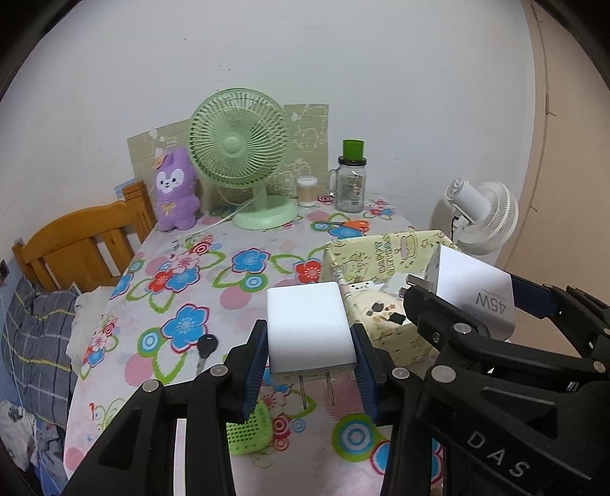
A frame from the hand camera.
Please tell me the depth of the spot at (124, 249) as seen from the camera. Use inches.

Approximately 24.5 inches.

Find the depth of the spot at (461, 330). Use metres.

I'd say 0.068 metres.

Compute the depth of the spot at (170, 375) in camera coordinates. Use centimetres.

Depth: 25.0 centimetres.

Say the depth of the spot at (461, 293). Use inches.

4.0 inches, roughly.

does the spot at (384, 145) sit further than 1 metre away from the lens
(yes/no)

no

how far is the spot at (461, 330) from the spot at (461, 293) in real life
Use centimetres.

Around 4.1 centimetres.

